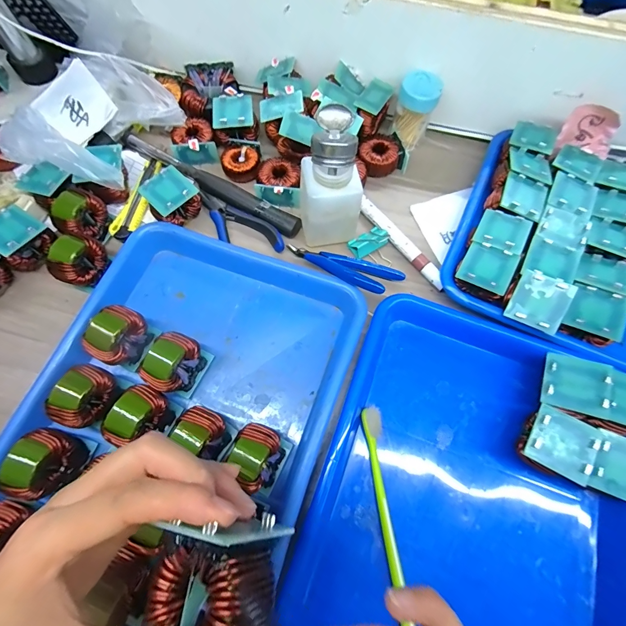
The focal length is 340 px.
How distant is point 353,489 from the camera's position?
0.945 feet

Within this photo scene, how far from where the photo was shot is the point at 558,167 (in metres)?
0.370

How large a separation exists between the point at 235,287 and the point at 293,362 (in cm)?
10.1

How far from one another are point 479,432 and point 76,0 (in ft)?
2.113

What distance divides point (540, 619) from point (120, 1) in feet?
2.264

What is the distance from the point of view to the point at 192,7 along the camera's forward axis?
0.388 m

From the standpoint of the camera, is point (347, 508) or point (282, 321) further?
point (282, 321)

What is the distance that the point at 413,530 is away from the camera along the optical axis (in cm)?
27.9

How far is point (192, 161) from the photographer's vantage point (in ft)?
1.340

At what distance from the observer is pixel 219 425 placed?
273mm

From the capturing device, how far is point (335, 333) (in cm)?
33.3

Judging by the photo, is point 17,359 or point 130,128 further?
point 130,128

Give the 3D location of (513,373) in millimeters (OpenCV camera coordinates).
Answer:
(185, 56, 315)

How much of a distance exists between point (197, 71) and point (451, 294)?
1.314 ft

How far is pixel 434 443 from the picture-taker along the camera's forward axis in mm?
305

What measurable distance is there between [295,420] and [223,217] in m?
0.230

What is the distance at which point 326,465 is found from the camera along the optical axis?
27.4cm

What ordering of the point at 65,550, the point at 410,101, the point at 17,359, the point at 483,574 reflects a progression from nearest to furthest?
the point at 65,550 < the point at 483,574 < the point at 17,359 < the point at 410,101

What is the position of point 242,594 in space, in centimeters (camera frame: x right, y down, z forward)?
(-2.7, 10.7, 13.0)

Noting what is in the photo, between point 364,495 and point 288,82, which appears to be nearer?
point 364,495

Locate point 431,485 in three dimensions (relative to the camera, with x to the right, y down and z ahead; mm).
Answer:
(101, 148, 291)

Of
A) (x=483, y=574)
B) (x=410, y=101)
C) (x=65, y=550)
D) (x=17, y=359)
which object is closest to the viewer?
(x=65, y=550)

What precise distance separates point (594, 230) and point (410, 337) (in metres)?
0.212
